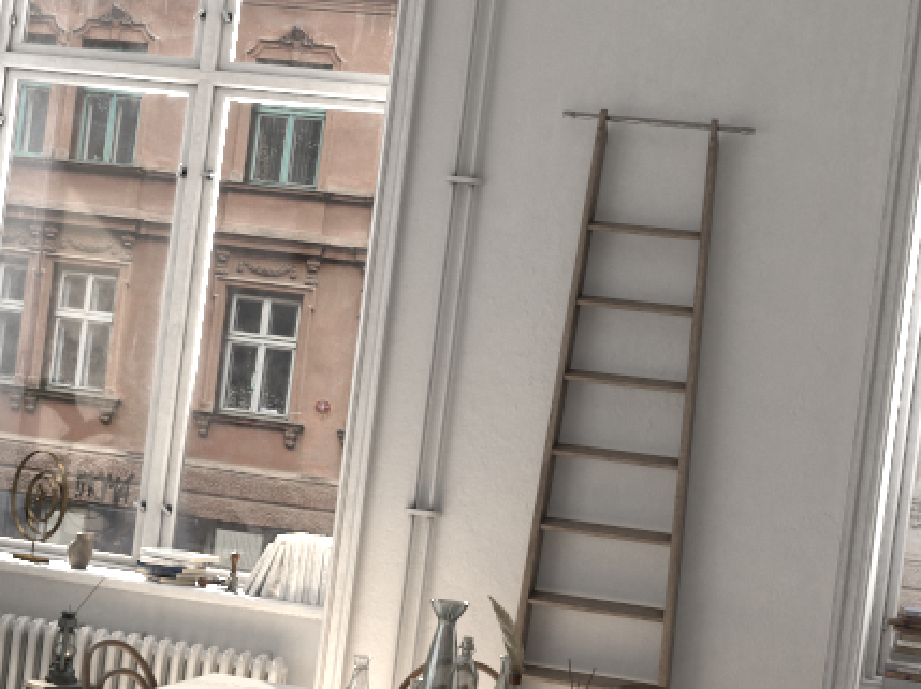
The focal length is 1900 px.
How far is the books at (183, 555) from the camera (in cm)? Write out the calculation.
Endpoints: (136, 553), (219, 561)
Real span ≈ 31.5 cm
Span in the image = √((219 - 136)² + (561 - 553)²) = 83 px
Distance from the camera = focal length × real span / span in the image = 1900 × 31.5 / 83 = 721.1 cm
